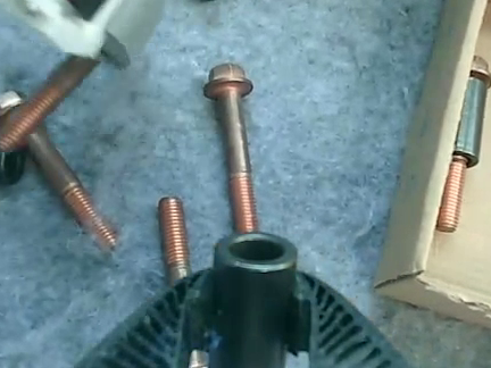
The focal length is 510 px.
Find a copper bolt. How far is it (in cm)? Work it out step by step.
Location: (227, 85)
Edges: (227, 64), (232, 212)
Size in pixels = √((232 - 227)² + (212 - 64)²) = 148 px
Physical size ≈ 6.1 cm
Distance from the camera = focal length · physical size / size in pixels = 510 · 6.1 / 148 = 21.0 cm
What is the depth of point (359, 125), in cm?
22.3
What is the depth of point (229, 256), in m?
0.110
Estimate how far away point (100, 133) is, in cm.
21.3
